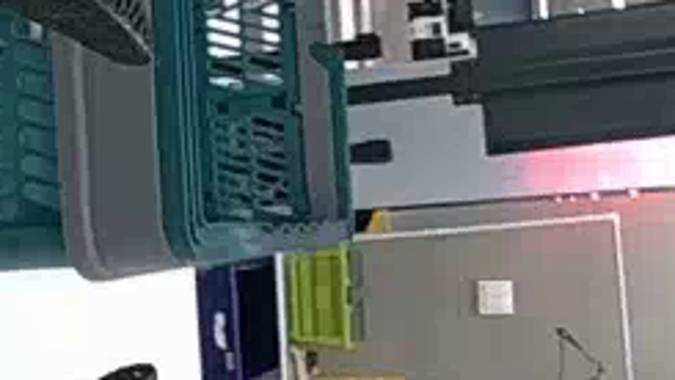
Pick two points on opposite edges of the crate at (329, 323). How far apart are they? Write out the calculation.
Real size ≈ 23.0 cm
Edge pixels: (291, 300), (360, 296)
Apparent size = √((360 − 291)² + (300 − 296)²) = 69 px
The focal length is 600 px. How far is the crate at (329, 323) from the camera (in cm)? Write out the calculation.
Depth = focal length × real size / apparent size = 600 × 23.0 / 69 = 200.0 cm
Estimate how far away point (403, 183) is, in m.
2.29
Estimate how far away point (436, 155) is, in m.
2.28
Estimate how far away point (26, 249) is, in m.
0.28
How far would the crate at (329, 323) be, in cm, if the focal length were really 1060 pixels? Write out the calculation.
Depth = focal length × real size / apparent size = 1060 × 23.0 / 69 = 353.3 cm
